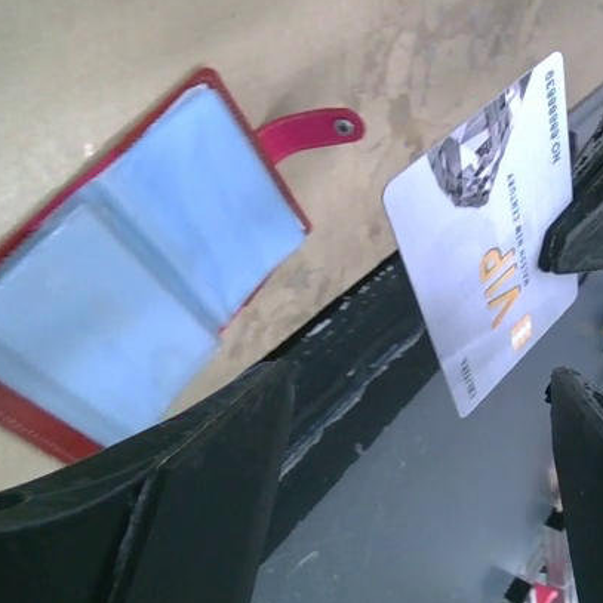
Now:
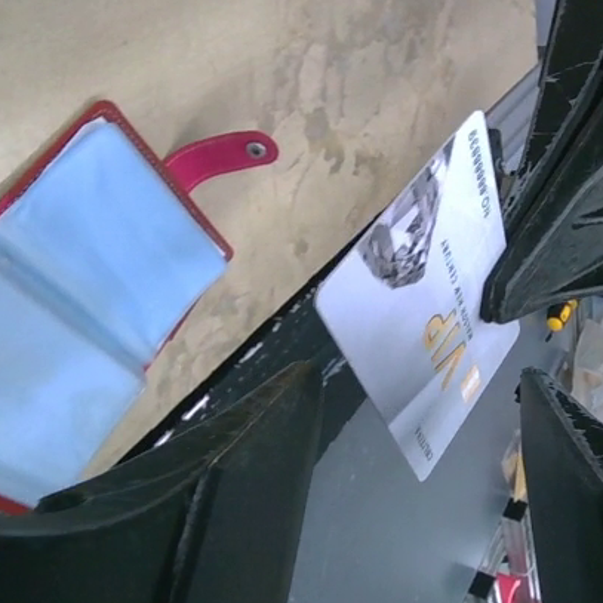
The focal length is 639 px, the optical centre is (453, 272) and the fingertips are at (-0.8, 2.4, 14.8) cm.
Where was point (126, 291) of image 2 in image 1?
[210, 253]
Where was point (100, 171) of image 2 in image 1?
[198, 134]
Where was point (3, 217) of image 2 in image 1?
[109, 170]
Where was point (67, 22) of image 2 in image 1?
out of view
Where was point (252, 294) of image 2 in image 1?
[325, 270]
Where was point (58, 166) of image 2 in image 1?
[161, 127]
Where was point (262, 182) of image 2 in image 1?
[345, 162]
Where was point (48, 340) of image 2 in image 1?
[138, 290]
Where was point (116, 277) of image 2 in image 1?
[202, 239]
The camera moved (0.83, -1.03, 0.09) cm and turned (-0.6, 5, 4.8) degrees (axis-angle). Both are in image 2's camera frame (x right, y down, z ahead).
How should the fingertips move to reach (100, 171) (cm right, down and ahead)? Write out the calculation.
Match in image 1: (198, 134)
Lens distortion: small
Corrected for the turn = (198, 134) rotated by (0.6, -5, -4.8) degrees = (119, 146)
Disparity in y = 146 − 171 = -25 px
Pixels from centre = 146 − 272 = -126 px
Depth = (focal length × move down − pixels from centre × move ahead) ÷ disparity = (639 × (-1.03) − (-126) × 0.09) ÷ (-25) = (-658.17 − (-11.34)) ÷ (-25) = -646.83 ÷ (-25) = 25.9 cm
Right of the camera ≈ -14.5 cm
Down from the camera ≈ -4.1 cm
Offset = (right, down, depth) − fingertips = (-14.5, -4.1, 25.9) − (-0.8, 2.4, 14.8) = (-13.7, -6.5, 11.1) cm
Between the fingers? no
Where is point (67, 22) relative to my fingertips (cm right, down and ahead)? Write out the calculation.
Match in image 1: out of view, so can't triangulate
Depth by eye ≈ 25.0 cm
Right of the camera ≈ -15.3 cm
Down from the camera ≈ -9.9 cm
Offset = (right, down, depth) − fingertips = (-15.3, -9.9, 25.0) − (-0.8, 2.4, 14.8) = (-14.5, -12.3, 10.2) cm
Between the fingers? no
